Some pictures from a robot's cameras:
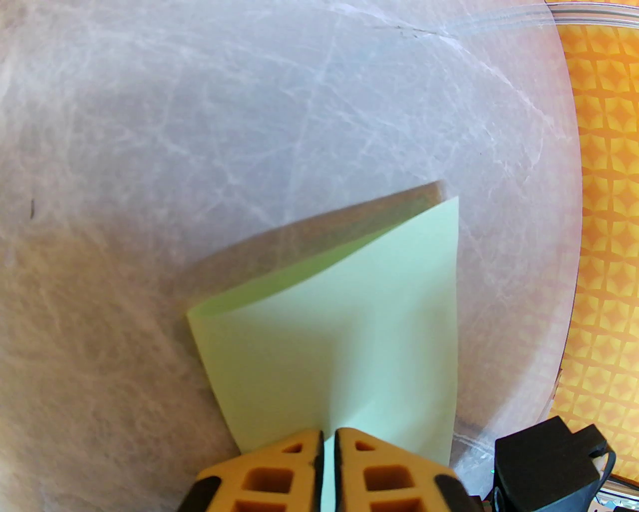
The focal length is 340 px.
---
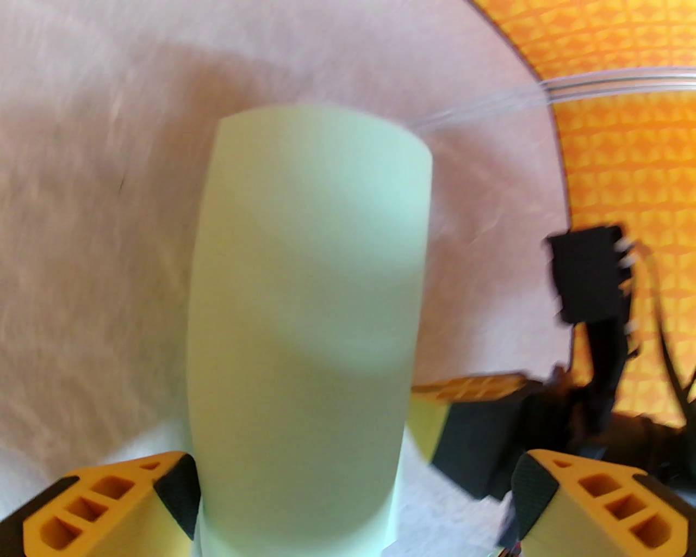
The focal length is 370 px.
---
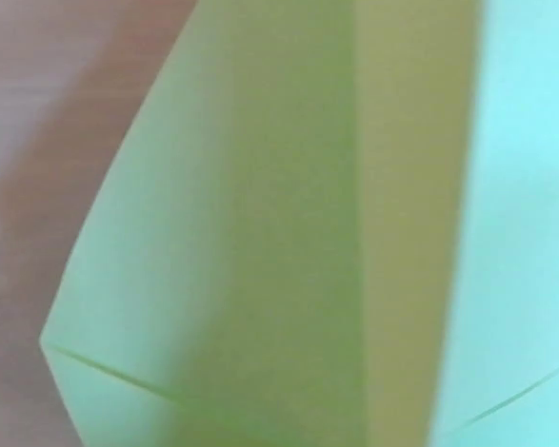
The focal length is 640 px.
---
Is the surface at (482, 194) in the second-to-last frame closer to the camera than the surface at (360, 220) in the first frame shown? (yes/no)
No
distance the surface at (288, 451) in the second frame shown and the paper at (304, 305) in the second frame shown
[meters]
0.035 m
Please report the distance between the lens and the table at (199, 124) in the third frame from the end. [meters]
0.058 m
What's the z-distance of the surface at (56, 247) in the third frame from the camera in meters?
0.148 m
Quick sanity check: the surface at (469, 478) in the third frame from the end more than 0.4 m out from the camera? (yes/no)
No
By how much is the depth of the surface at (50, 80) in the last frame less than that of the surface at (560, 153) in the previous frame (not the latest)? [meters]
0.347 m
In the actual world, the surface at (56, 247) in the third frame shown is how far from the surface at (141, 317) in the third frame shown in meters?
0.046 m
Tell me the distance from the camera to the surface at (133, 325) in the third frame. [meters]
0.115 m
